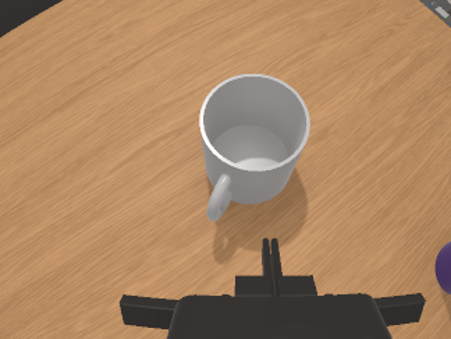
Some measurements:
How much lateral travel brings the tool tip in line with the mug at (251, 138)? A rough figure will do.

Left 1 cm

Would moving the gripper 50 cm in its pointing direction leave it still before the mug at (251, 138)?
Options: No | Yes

No

